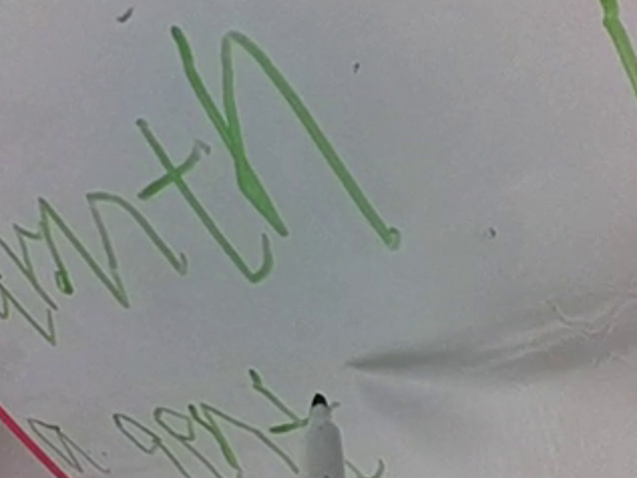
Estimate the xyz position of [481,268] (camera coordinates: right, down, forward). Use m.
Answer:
(0.034, 0.006, 0.141)

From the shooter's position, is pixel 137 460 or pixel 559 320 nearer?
pixel 559 320

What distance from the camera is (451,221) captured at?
0.137 meters

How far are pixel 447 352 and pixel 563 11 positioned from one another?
0.084 metres

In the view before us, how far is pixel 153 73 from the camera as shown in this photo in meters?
0.136

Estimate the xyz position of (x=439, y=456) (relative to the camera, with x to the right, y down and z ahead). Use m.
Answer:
(0.033, 0.060, 0.181)

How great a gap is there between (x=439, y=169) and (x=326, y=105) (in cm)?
2.5

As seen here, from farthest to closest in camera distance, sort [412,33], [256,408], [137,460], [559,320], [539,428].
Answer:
[137,460], [256,408], [539,428], [559,320], [412,33]

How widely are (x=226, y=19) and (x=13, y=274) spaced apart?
111 millimetres

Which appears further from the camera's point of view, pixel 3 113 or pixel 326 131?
pixel 3 113

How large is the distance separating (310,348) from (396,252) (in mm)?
39

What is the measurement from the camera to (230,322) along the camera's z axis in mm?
174

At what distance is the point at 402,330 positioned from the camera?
0.158 metres

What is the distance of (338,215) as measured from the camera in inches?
5.67

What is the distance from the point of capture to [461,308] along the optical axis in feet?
0.488

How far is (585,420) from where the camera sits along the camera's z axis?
0.157 meters

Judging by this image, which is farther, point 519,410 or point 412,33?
point 519,410

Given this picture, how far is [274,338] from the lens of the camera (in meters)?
0.172

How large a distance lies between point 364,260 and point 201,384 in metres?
0.071

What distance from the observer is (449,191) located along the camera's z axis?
5.24 inches

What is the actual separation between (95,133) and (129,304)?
0.052 meters

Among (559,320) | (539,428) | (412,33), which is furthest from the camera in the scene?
(539,428)

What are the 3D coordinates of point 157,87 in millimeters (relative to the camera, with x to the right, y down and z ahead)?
(-33, -31, 138)
